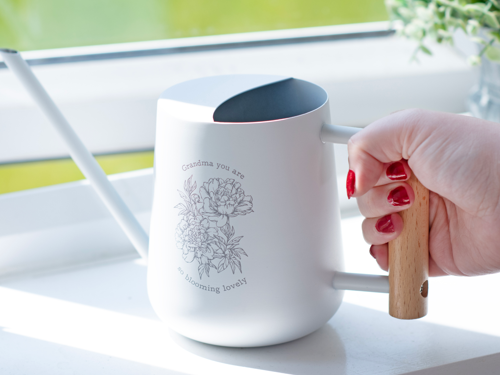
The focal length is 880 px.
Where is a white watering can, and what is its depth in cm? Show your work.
Pixel: (248, 209)
Endpoints: (1, 49), (419, 316)
Size in pixels = sqrt((419 - 1)**2 + (316 - 49)**2) = 496 px
True size ~ 25.7 cm
Distance = focal length * true size / size in pixels = 880 * 25.7 / 496 = 45.6 cm
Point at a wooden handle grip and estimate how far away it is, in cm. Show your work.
Pixel: (411, 258)
Endpoints: (404, 318), (419, 180)
Size in pixels = sqrt((419 - 404)**2 + (318 - 180)**2) = 139 px
True size ~ 7.3 cm
Distance = focal length * true size / size in pixels = 880 * 7.3 / 139 = 46.2 cm
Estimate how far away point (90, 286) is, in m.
0.58
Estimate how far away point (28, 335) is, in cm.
52.0
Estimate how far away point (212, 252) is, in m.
0.45
